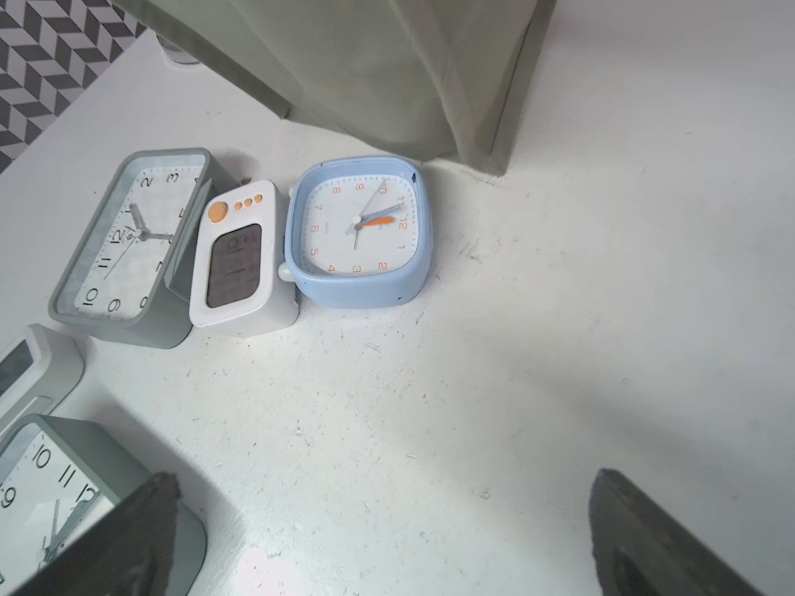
Relative to my fingers, the bag located at 319,9 is on my left.
The vertical component of the bag located at 319,9's offset from the gripper axis, in the wrist image, is 9.8 centimetres up.
The approach-axis offset between the TCP and the bag located at 319,9 is 13.5 centimetres.
